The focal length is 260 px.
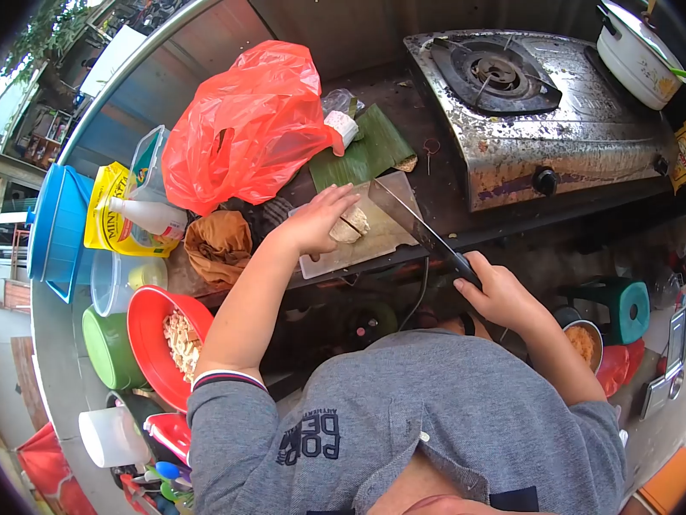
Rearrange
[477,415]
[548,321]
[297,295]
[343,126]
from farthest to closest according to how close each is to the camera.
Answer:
[297,295]
[343,126]
[548,321]
[477,415]

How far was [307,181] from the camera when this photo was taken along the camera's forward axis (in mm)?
532

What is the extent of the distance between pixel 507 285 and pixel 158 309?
77.8cm

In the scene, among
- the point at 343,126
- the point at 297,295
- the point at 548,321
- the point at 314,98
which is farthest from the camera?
the point at 297,295

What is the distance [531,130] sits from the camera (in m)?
0.292

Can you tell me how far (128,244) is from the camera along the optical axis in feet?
1.566

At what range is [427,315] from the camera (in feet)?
3.834

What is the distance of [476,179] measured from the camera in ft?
1.094

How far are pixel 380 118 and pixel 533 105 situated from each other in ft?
0.980

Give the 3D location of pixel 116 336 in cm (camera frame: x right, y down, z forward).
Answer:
(-68.2, 22.9, 54.4)

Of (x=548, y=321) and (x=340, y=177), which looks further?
(x=340, y=177)

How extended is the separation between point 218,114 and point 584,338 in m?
1.109

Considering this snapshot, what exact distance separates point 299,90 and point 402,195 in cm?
26.0

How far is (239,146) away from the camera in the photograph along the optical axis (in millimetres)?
250

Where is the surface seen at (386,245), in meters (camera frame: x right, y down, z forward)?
(0.075, -0.022, 0.456)

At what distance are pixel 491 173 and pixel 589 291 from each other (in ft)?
4.676

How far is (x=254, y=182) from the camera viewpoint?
0.328 meters

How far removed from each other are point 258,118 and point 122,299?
0.563m

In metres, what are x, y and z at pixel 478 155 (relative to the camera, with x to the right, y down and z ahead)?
(0.188, -0.145, 0.315)

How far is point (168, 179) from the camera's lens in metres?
0.284

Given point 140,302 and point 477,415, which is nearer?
point 477,415

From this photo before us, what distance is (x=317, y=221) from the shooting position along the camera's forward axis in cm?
37.8
